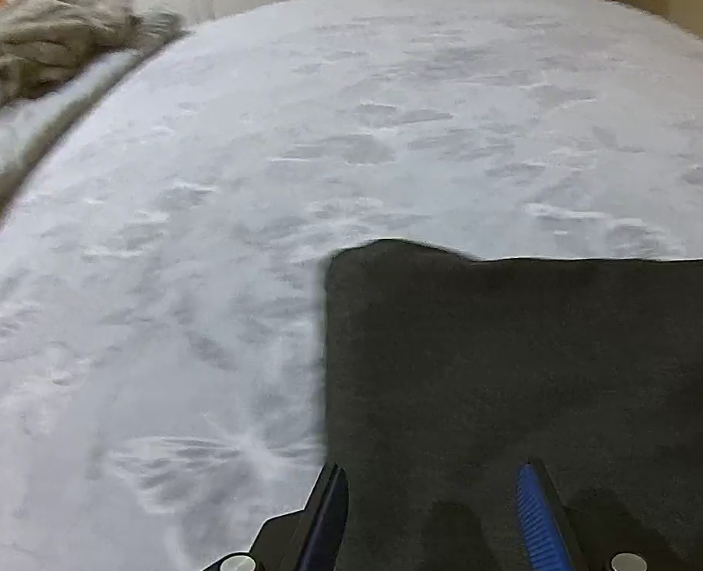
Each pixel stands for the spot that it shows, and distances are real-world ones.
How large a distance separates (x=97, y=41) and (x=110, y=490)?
3.932 ft

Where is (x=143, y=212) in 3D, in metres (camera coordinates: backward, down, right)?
(-0.389, -0.069, -0.185)

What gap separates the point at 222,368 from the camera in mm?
234

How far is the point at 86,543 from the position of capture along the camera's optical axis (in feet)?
0.56

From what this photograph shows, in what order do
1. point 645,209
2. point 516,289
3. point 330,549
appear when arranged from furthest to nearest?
point 645,209 > point 516,289 > point 330,549

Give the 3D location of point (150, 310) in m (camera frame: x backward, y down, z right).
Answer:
(-0.281, 0.012, -0.128)

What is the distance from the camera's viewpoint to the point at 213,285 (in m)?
0.29

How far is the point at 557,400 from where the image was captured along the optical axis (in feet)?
0.54

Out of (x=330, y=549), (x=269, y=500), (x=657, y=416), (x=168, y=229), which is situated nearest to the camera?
(x=330, y=549)

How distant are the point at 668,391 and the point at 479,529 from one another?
0.312 feet

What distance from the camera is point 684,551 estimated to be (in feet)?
0.35

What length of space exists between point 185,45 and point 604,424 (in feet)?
4.09

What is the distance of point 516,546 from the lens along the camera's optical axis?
13.0 cm

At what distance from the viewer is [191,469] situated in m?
0.19

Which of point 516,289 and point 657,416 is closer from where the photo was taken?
point 657,416

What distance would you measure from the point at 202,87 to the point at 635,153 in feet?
1.99

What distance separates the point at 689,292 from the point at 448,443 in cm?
14.0

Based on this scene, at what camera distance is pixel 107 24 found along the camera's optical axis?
3.146ft

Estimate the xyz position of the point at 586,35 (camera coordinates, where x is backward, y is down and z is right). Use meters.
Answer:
(-0.669, -0.452, 0.376)

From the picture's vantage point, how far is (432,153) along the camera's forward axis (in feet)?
1.21

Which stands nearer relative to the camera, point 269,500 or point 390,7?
point 269,500

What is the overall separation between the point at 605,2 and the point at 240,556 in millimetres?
1427

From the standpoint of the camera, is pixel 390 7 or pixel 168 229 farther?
pixel 390 7
